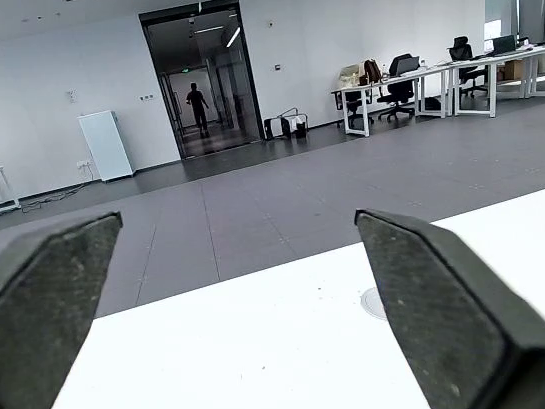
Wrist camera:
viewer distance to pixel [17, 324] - 55 millimetres
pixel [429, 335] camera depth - 66 millimetres
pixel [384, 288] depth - 85 millimetres
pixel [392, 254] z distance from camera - 79 millimetres
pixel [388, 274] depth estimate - 81 millimetres
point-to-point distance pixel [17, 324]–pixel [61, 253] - 17 millimetres
